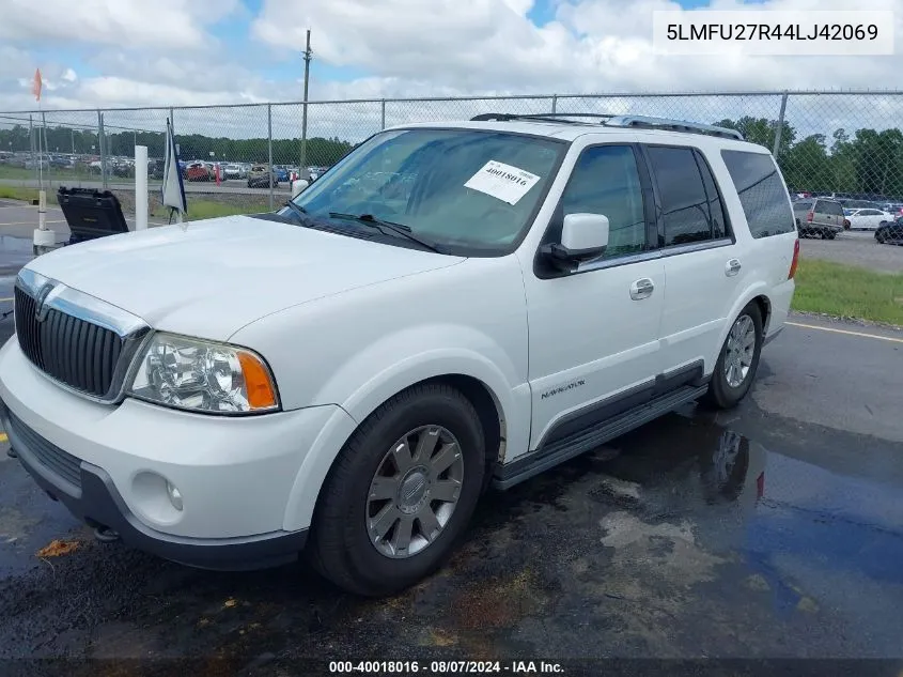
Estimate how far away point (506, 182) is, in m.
3.605
